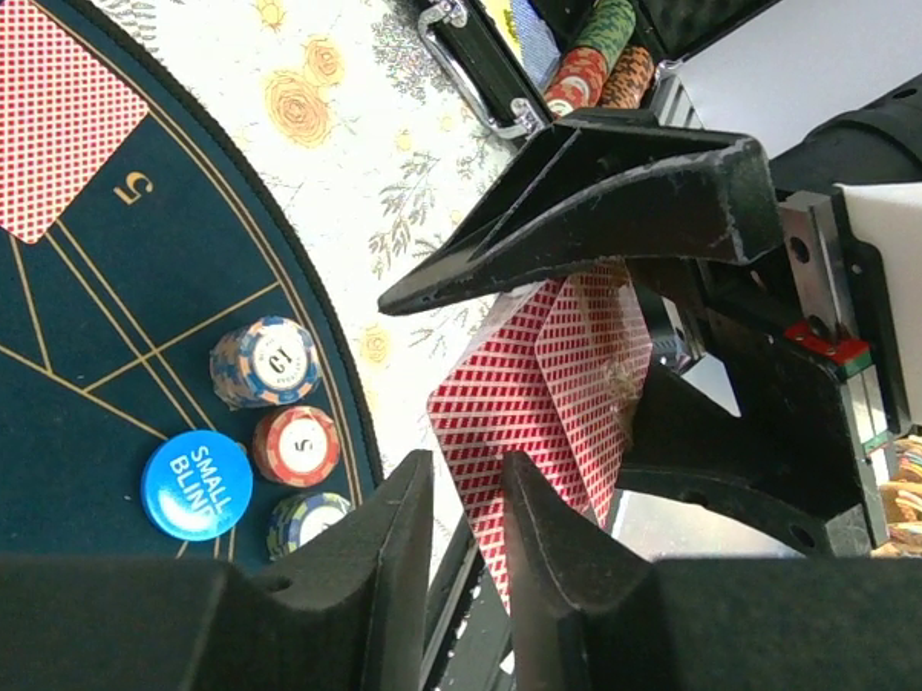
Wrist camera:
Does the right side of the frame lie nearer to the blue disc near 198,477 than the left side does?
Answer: No
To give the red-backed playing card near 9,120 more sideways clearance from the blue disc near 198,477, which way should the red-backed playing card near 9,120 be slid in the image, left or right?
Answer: Left
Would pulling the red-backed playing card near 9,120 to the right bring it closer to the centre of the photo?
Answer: Yes
